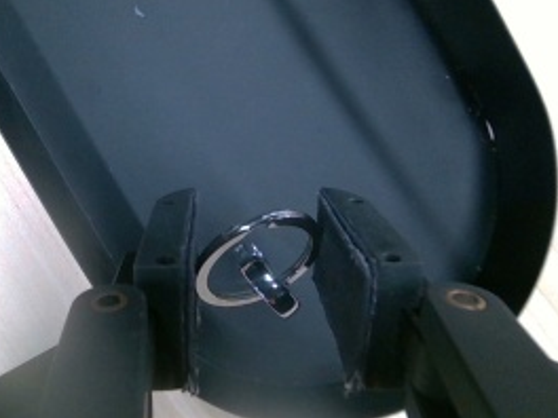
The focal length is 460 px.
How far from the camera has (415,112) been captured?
18.1cm

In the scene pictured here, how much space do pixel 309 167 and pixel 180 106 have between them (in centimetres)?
5.4

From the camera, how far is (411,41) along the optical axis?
180 millimetres

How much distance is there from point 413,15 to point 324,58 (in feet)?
0.121

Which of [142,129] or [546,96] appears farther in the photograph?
[546,96]

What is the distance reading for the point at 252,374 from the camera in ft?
0.579

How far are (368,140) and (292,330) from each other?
0.078 meters

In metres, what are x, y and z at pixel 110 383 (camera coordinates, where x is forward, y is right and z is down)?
(0.053, -0.020, 0.021)

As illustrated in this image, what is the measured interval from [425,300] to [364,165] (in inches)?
4.29

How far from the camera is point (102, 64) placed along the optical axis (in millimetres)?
163

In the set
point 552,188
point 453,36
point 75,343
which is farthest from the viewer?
point 453,36

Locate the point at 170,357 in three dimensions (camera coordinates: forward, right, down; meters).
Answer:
(0.076, -0.018, 0.025)

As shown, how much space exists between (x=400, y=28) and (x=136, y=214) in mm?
122

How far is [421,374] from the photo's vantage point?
76 millimetres

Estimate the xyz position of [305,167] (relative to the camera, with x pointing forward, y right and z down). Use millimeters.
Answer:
(177, 9, -16)

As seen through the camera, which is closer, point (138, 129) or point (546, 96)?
point (138, 129)

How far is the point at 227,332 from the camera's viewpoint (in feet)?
0.572

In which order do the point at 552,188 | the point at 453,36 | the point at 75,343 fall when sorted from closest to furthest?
the point at 75,343 < the point at 552,188 < the point at 453,36

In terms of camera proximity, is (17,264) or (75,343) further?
(17,264)

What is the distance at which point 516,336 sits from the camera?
6.7 centimetres

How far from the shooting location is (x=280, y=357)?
0.178 meters

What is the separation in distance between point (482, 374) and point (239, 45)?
14.4 cm

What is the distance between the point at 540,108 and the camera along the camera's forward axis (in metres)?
0.155
